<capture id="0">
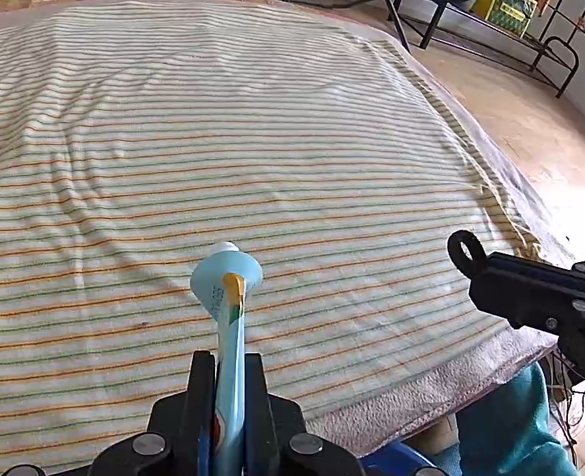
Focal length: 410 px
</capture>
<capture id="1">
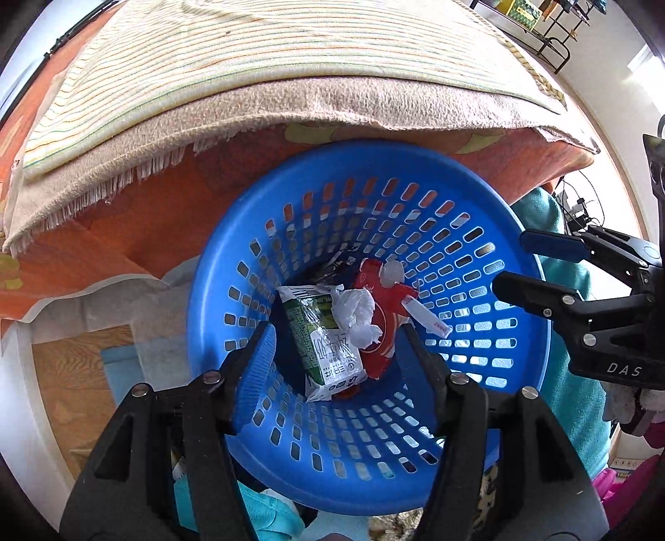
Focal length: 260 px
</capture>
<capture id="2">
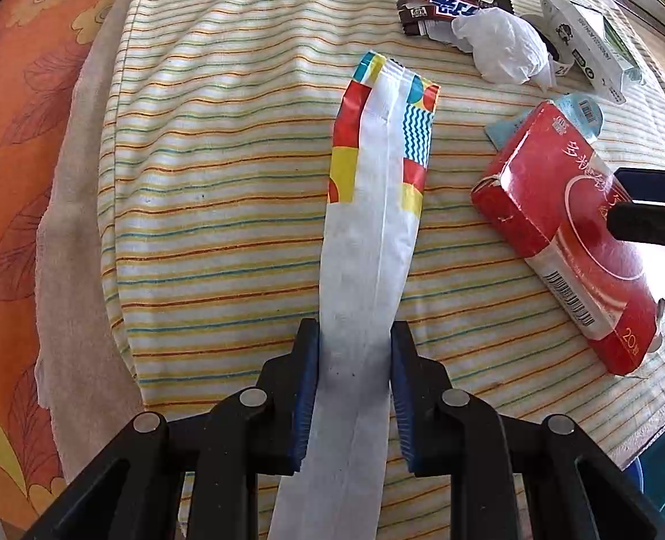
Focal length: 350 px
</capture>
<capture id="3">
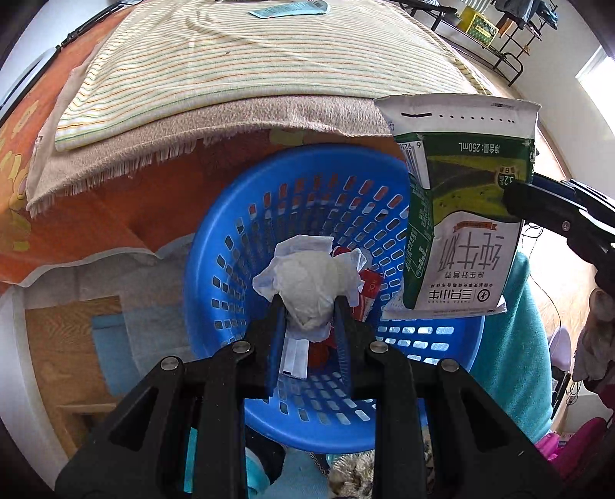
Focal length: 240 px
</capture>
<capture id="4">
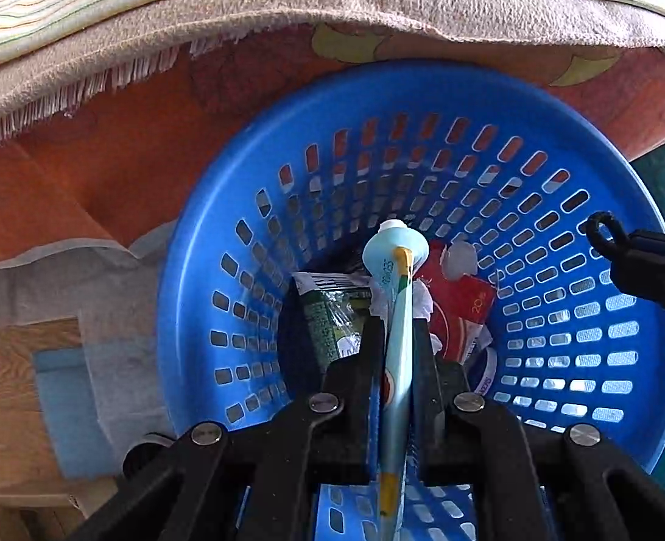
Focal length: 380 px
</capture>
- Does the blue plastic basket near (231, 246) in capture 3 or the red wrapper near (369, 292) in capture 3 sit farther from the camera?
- the red wrapper
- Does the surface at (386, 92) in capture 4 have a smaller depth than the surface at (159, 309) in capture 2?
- no
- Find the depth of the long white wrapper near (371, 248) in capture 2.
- 11.5 cm
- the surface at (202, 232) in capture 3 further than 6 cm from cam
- yes
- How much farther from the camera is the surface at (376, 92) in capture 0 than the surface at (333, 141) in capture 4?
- 24.8 cm
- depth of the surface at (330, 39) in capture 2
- 15.7 cm
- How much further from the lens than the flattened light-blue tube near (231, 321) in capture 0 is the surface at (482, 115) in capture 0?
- 130.1 cm
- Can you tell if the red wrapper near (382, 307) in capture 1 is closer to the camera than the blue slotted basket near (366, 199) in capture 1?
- no
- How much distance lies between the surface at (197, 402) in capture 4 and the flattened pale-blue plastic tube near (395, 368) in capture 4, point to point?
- 8.0 cm
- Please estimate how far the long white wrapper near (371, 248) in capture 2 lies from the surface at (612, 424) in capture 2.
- 16.9 cm
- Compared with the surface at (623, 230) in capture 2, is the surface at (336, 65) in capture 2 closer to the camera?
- no
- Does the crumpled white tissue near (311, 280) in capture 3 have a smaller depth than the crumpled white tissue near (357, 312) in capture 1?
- yes
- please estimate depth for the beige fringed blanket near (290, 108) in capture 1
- 9.0 cm
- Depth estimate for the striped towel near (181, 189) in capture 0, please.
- 25.6 cm
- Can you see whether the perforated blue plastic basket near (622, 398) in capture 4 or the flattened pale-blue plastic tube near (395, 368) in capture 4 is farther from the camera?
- the perforated blue plastic basket
